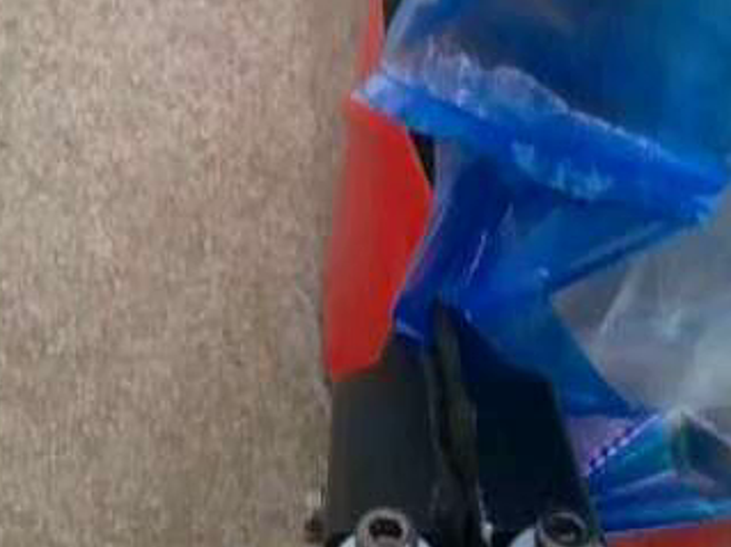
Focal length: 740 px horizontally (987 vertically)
From the lens, the spot at (x=544, y=351) is about 0.121 m away.
From the lens, the spot at (x=35, y=72) is about 0.341 m away.
From the lens, the spot at (x=635, y=202) is about 0.103 m away.
From the lens, the spot at (x=484, y=426) is about 0.108 m away.
From the lens, the spot at (x=99, y=433) is about 0.294 m away.
From the lens, the spot at (x=278, y=111) is about 0.365 m away.
The estimated depth of the spot at (x=156, y=111) from the camera is 0.349 m.
